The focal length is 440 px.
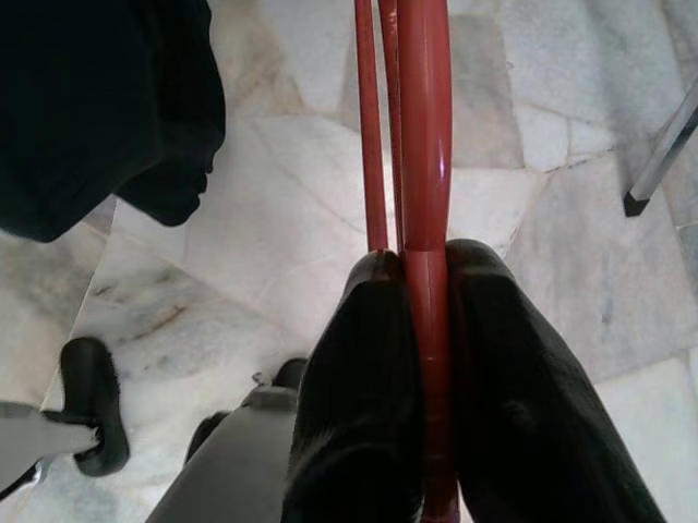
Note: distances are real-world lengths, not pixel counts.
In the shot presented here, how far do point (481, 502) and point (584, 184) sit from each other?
2.354ft

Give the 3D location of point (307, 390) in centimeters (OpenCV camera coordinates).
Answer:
(-0.6, 1.9, 6.3)

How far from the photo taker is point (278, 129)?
2.194 ft

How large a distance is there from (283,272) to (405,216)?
22.93 inches

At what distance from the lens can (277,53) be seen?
67.9cm

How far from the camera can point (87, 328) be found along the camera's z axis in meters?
0.638

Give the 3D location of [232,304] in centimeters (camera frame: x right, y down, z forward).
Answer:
(-17.2, 7.0, 64.4)

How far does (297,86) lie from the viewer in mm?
675

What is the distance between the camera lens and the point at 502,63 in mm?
689

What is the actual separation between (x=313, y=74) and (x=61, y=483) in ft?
2.283

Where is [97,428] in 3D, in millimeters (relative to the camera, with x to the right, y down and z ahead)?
(-323, 220, 560)

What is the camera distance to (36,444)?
43.0 cm

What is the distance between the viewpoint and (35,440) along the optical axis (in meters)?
0.428

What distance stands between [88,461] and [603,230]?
807 mm

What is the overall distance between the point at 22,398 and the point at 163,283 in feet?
0.839

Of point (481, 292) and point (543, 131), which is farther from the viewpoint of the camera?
point (543, 131)

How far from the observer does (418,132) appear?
0.072 meters

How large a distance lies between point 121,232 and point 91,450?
0.983ft

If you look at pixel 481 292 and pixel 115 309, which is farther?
pixel 115 309

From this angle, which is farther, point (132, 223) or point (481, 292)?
point (132, 223)

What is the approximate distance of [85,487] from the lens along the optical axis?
61.8 cm
